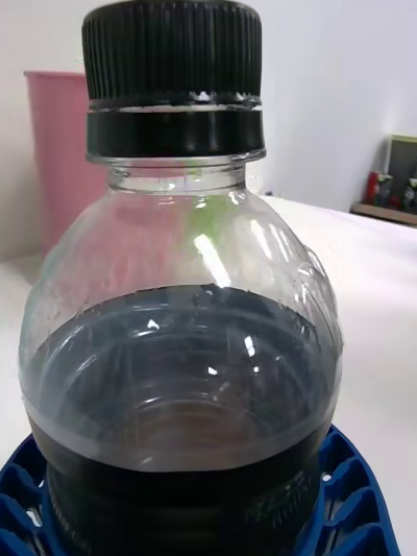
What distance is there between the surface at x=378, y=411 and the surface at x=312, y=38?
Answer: 91 cm
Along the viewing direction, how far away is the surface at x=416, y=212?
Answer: 149 cm
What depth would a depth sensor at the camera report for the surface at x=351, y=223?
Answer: 82 cm
